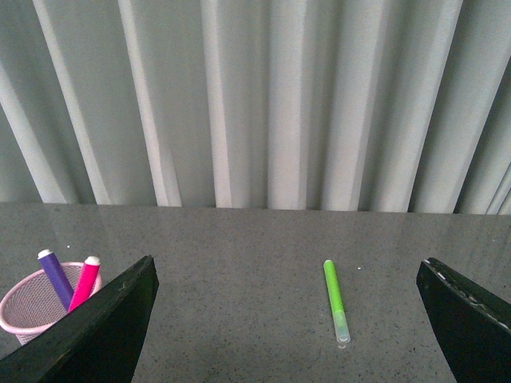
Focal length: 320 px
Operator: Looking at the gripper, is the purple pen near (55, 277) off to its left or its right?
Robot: left
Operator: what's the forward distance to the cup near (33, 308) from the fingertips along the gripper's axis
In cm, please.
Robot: roughly 15.4 cm
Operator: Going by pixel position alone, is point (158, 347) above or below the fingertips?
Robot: below
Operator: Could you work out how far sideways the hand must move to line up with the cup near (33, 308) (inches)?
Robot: 9.7 in to the left
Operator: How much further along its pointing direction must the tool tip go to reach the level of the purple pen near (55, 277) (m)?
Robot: roughly 0.172 m
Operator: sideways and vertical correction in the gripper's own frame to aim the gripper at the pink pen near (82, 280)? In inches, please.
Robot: 7.3 in to the left, then 6.6 in down
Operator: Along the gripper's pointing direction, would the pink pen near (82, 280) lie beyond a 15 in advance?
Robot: no
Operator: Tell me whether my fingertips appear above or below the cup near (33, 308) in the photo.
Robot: above
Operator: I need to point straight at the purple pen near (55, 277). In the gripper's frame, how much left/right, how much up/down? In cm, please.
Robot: 22.4 cm to the left, then 17.6 cm down
